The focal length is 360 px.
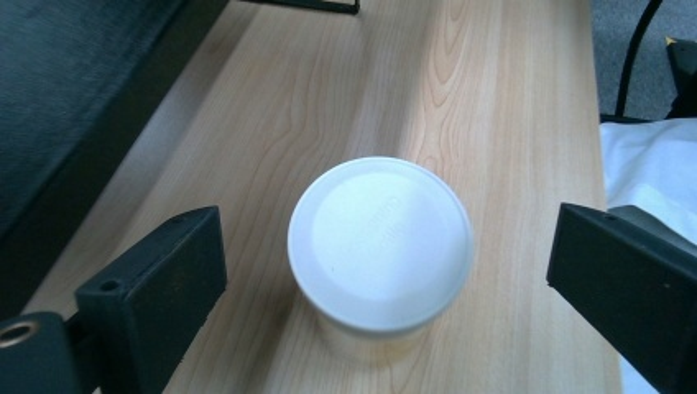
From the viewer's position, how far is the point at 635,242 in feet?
0.239

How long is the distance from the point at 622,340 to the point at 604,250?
0.019m

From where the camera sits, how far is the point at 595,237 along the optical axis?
81 millimetres

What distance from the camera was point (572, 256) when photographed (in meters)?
0.088

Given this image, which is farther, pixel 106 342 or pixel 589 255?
pixel 589 255

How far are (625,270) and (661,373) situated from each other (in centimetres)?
2.0

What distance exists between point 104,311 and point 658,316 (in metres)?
0.100

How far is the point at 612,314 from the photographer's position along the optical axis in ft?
0.256

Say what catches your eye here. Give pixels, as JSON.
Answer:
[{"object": "lid", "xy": [378, 238]}]

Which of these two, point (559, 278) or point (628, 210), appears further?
point (628, 210)

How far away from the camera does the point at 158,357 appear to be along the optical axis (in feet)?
0.212

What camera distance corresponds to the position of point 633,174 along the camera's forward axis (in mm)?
295

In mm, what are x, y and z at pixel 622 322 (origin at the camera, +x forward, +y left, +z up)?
(76, -59, -27)

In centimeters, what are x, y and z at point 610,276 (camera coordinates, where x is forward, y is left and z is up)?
(7.8, -5.8, -1.8)

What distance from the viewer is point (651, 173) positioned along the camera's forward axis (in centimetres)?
28.6

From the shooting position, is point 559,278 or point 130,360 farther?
point 559,278

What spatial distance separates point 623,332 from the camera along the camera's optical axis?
76 mm

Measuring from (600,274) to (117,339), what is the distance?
0.322 ft
